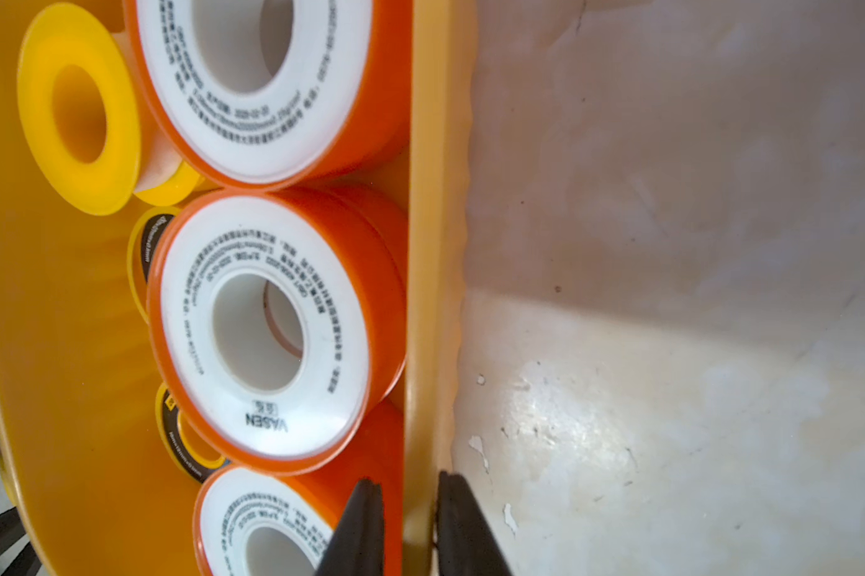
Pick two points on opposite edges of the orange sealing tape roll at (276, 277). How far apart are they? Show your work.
Real size ≈ 7.2 cm
Edge pixels: (276, 193), (276, 475)
Size in the image = 475 − 193 = 282 px
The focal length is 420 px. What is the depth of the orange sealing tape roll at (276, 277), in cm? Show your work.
Depth = focal length × real size ÷ size in the image = 420 × 7.2 ÷ 282 = 10.7 cm
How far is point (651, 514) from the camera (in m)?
0.131
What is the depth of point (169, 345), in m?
0.125
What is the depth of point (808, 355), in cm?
10.7
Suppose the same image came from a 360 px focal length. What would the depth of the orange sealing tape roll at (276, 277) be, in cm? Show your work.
Depth = focal length × real size ÷ size in the image = 360 × 7.2 ÷ 282 = 9.2 cm
